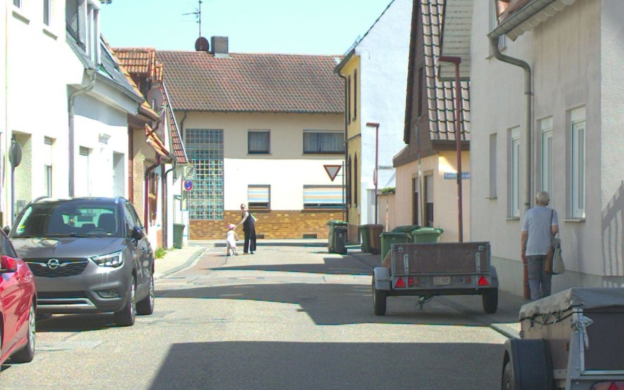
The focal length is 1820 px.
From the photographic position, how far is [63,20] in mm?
34776

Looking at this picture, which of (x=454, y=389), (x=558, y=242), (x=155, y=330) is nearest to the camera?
(x=454, y=389)

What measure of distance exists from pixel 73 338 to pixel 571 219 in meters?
6.90

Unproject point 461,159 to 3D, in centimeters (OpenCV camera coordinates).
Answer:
(349, -81, 4256)

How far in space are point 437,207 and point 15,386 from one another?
28753 millimetres

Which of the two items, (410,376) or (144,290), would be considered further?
(144,290)

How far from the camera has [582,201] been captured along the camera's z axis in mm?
24879

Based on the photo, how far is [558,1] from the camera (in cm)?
2268

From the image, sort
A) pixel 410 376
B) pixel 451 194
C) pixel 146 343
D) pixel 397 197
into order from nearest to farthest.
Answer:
1. pixel 410 376
2. pixel 146 343
3. pixel 451 194
4. pixel 397 197

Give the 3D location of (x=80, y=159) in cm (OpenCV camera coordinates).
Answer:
(-454, -69, 3564)

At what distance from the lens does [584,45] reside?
2463 cm

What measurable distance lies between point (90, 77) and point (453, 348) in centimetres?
1836

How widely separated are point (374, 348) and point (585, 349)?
9855 mm

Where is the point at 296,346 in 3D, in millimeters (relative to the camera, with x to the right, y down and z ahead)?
(-162, 1561, 18930)

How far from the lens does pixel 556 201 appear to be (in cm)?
2368

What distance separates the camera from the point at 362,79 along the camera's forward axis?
79.9m

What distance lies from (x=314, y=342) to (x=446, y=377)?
12.3ft

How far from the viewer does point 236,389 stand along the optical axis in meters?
14.5

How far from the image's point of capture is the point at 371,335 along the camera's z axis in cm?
2039

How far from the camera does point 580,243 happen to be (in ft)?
82.1

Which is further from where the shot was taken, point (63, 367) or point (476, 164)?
point (476, 164)

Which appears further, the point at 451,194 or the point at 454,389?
the point at 451,194

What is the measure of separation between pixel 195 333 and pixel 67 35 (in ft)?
47.4
